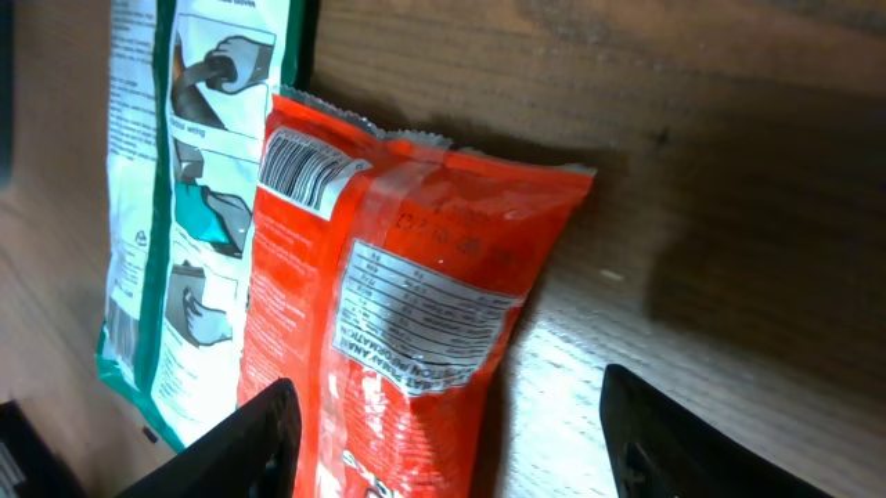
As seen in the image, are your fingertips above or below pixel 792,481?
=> Above
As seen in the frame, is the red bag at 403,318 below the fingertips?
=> No
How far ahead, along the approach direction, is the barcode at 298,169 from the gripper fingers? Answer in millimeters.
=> About 58 mm
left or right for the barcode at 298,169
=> Left
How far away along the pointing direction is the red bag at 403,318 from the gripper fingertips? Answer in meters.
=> About 0.021 m
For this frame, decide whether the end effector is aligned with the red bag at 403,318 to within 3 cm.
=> Yes
